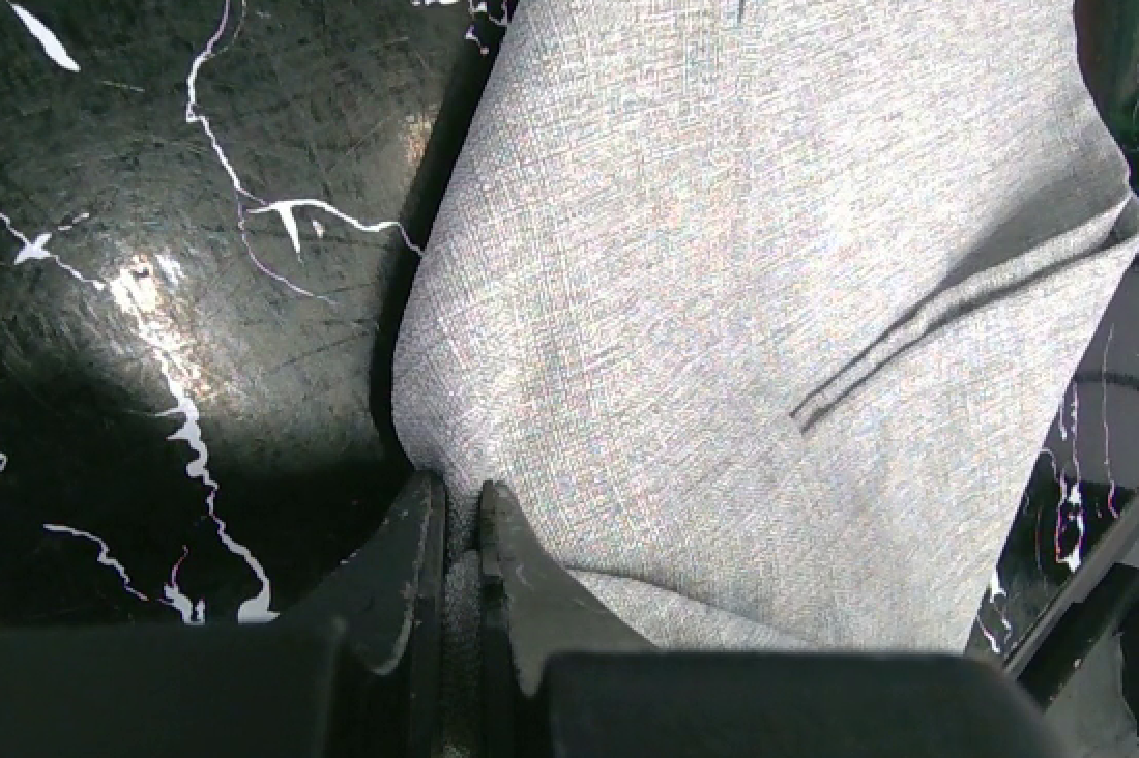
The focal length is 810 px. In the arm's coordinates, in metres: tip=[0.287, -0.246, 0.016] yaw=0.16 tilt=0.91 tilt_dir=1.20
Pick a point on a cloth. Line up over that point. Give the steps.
Cloth: pixel (783, 243)
Going straight down, the gripper lands at: (471, 499)
Offset right in the picture ≈ 0.089 m
Offset up in the picture ≈ 0.051 m
Picture right, in the arm's axes = (cos(yaw), sin(yaw)) = (cos(0.16), sin(0.16)) = (0.987, 0.159)
Picture up, in the arm's axes = (-sin(yaw), cos(yaw)) = (-0.159, 0.987)
Move = offset right × picture right + offset up × picture up = 0.089 × (0.987, 0.159) + 0.051 × (-0.159, 0.987) = (0.080, 0.064) m
Goal = tip + move = (0.287, -0.246) + (0.080, 0.064) = (0.367, -0.182) m
Length of the move = √(0.080² + 0.064²) = 0.102 m
Lined up before the move (within 0.02 m)? 0.102 ≥ 0.02, so no
